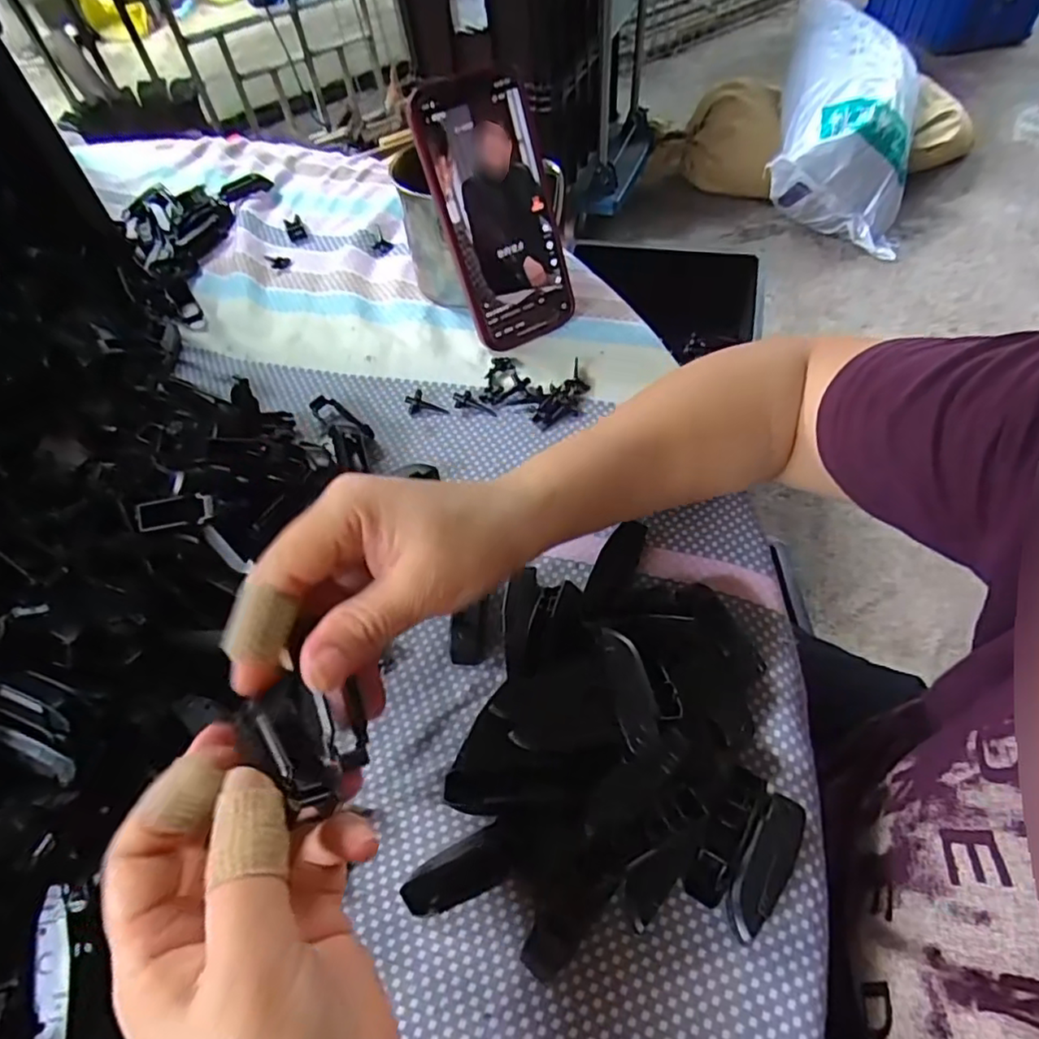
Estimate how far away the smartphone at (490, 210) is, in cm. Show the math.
Opposite edges: (456, 76), (533, 340)
Actual size across the view ≈ 17.9 cm
Apparent size = √((533 − 456)² + (340 − 76)²) = 275 px
Focal length ≈ 620 px
Depth = focal length × actual size / apparent size = 620 × 17.9 / 275 = 40.4 cm
